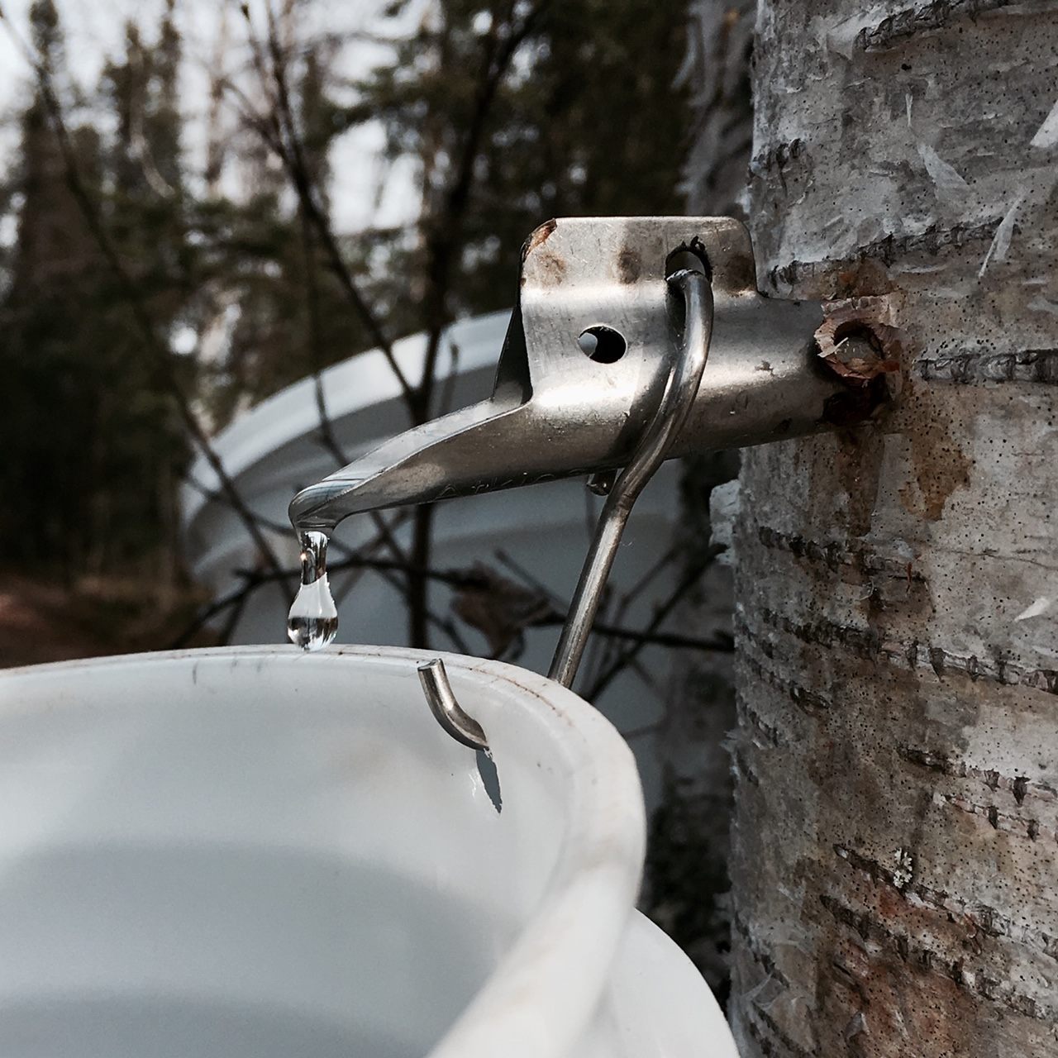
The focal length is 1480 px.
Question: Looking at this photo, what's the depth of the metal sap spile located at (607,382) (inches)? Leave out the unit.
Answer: 8.2

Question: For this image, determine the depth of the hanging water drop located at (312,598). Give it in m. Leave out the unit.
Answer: 0.229

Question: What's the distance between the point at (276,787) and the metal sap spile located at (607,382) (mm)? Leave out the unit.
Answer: 81

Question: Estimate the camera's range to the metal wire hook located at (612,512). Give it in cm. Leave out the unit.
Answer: 21.8

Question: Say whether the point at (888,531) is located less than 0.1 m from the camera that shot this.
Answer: No

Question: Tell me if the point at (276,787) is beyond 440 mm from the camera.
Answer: No

